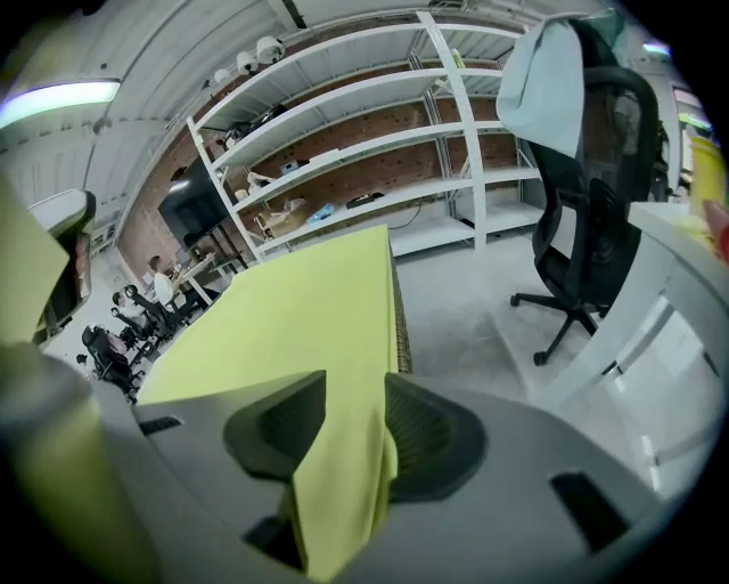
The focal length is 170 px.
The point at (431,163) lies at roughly 1.43m from the camera.
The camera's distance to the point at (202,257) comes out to 2.06m.
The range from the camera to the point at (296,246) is 2.07m.
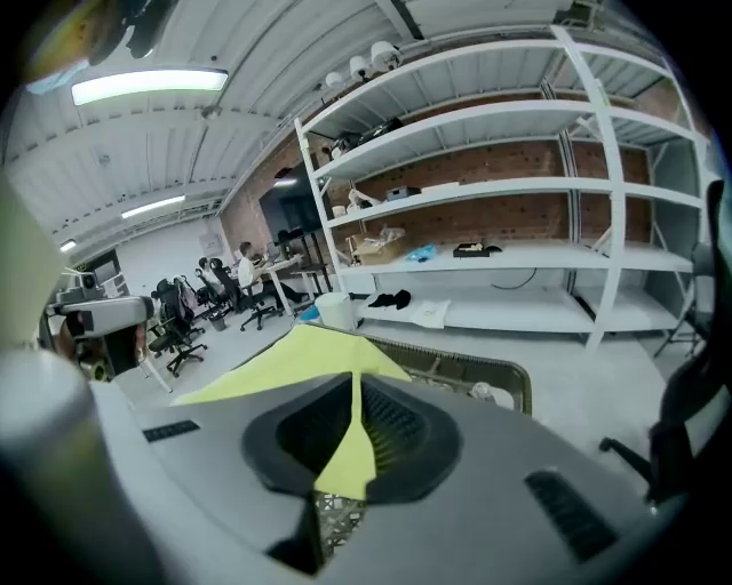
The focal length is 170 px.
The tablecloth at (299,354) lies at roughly 0.42m from the camera.
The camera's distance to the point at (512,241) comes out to 1.05m.
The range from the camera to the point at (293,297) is 2.68m.
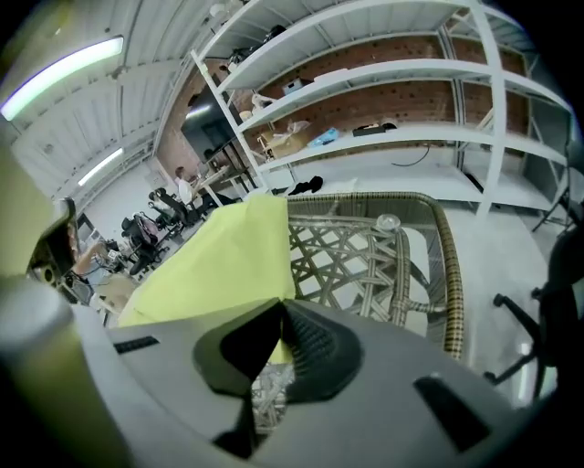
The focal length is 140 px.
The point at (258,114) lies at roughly 0.88m from the camera.
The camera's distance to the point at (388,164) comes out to 1.14m.
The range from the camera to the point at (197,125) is 1.39m.
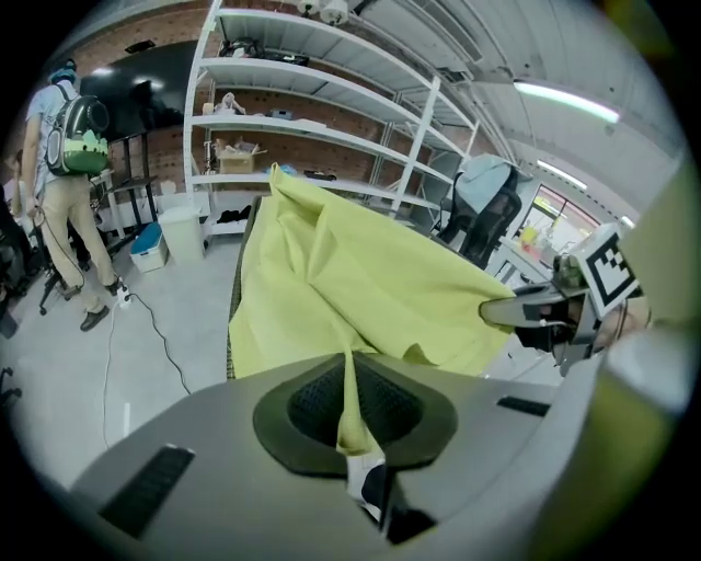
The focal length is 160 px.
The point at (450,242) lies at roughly 1.07m from the camera.
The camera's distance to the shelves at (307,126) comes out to 0.94m.
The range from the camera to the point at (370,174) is 2.04m.
